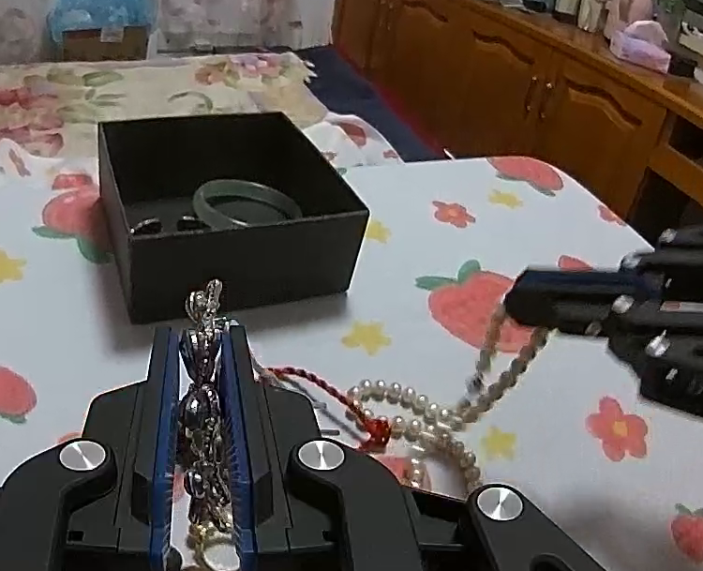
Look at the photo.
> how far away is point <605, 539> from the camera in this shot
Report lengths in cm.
24.5 cm
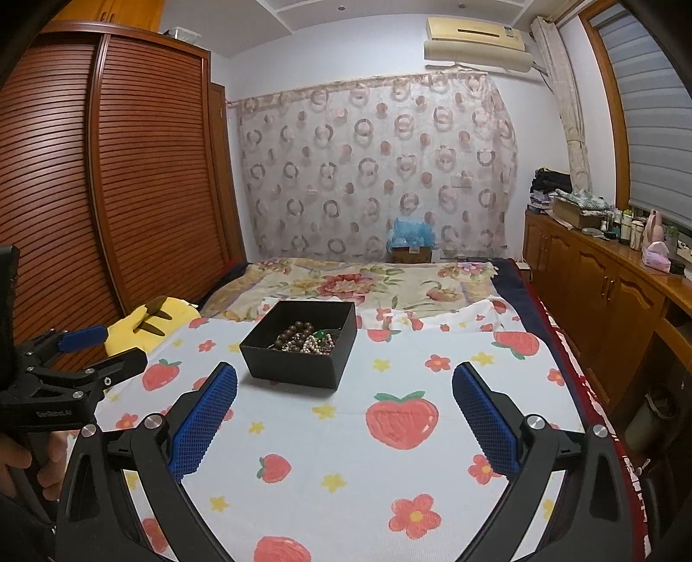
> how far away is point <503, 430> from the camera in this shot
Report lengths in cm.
6.4 cm
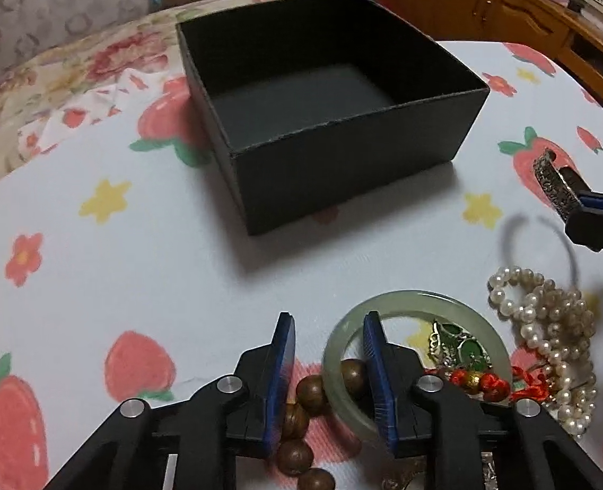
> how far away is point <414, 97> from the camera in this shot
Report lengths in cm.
17.8 cm
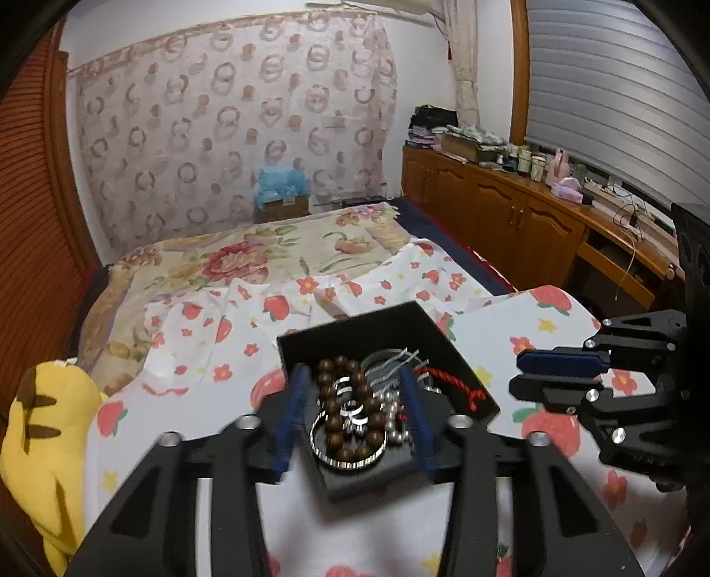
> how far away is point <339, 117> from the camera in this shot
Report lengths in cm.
160.8 cm
